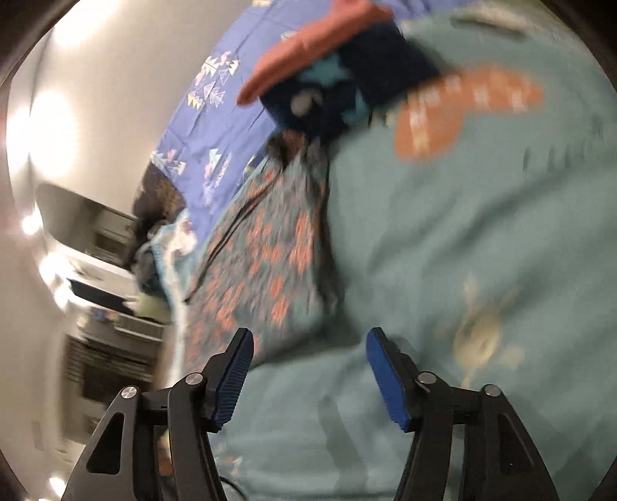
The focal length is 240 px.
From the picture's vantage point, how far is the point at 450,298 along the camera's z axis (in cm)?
10.3

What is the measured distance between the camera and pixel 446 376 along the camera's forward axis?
0.298ft

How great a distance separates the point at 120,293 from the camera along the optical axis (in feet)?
8.373

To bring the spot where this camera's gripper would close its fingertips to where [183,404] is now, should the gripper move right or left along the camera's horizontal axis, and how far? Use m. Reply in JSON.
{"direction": "left", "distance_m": 0.041}

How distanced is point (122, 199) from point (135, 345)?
3.099 metres

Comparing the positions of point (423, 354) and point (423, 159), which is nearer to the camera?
point (423, 354)

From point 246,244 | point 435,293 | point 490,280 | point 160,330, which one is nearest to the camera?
point 490,280

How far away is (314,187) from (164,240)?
1.226 m

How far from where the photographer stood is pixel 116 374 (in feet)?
9.902

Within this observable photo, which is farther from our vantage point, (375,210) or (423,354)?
(375,210)

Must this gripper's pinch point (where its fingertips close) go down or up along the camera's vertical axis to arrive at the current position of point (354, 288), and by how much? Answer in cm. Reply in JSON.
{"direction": "up", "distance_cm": 2.5}

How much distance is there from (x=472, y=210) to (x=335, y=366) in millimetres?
121

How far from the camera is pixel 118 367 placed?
10.055 feet

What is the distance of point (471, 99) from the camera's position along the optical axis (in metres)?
0.112

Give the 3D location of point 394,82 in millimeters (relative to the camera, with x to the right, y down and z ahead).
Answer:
(87, -194, 176)

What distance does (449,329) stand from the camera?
0.098 metres

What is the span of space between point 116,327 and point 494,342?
14.888 ft

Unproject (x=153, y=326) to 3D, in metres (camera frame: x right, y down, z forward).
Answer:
(-2.698, 0.959, 3.399)

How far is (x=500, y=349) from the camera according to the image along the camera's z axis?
0.075m

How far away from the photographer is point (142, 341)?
3.305 m

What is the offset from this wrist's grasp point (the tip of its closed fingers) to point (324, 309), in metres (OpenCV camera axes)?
(0.009, -0.011, 0.026)

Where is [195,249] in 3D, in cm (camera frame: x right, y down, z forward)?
(-51.8, -10.1, 99.5)

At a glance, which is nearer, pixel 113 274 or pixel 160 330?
pixel 113 274

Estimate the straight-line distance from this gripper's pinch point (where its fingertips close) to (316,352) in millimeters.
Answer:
33

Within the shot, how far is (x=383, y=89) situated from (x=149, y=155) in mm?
1501

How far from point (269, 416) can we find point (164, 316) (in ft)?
4.320

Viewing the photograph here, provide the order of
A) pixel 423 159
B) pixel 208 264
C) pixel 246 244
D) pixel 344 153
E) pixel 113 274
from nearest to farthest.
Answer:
pixel 423 159
pixel 344 153
pixel 246 244
pixel 208 264
pixel 113 274
